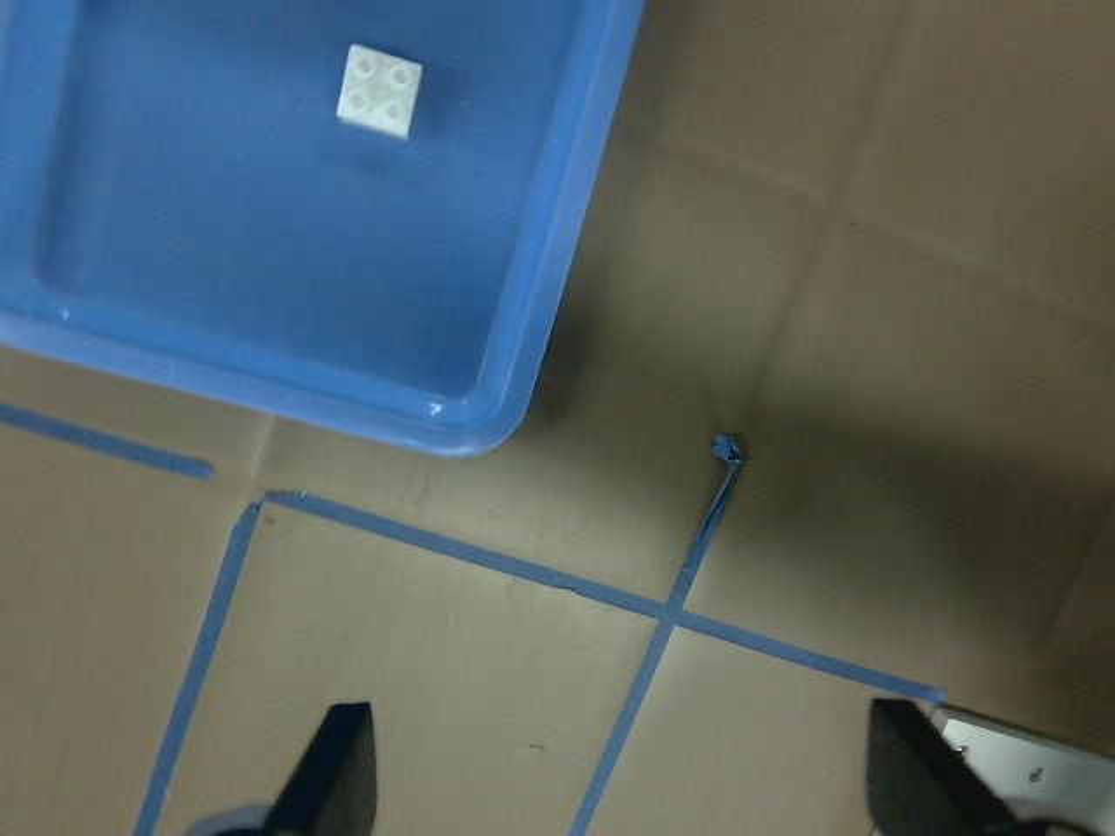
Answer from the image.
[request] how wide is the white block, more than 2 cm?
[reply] Yes.
